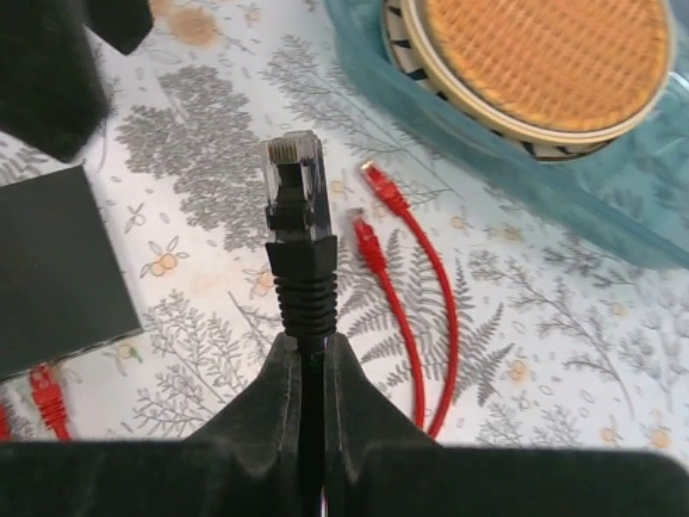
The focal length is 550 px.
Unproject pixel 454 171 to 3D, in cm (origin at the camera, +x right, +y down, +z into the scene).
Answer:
(7.8, -6.2, 39.7)

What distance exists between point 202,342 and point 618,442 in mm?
287

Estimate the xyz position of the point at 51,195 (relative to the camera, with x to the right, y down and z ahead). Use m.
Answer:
(-0.163, -0.035, 0.298)

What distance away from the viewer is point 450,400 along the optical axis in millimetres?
348

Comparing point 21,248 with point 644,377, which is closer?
point 21,248

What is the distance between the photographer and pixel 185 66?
364mm

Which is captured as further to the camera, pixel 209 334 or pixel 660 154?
pixel 660 154

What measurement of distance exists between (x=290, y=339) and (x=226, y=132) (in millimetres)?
257

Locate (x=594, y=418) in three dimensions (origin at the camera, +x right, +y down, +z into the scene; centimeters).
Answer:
(17.0, 10.9, 37.7)

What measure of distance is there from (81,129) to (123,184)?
0.27 metres

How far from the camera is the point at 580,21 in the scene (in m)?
0.40

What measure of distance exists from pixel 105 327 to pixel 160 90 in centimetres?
16.1

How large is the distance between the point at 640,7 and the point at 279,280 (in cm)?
41.1

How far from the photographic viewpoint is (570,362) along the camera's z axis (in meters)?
0.38

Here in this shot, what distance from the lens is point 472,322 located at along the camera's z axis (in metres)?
0.37

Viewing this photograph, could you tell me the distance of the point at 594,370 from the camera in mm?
386

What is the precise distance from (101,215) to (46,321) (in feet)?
0.21

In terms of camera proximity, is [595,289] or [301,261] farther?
[595,289]

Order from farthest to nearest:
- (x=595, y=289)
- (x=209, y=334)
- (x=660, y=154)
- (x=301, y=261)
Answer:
(x=660, y=154) → (x=595, y=289) → (x=209, y=334) → (x=301, y=261)

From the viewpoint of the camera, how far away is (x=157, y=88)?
1.166 feet

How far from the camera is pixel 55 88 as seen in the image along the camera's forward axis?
0.08 m

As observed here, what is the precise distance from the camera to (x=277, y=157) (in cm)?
10.8

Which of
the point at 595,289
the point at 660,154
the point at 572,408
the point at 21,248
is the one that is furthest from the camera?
the point at 660,154
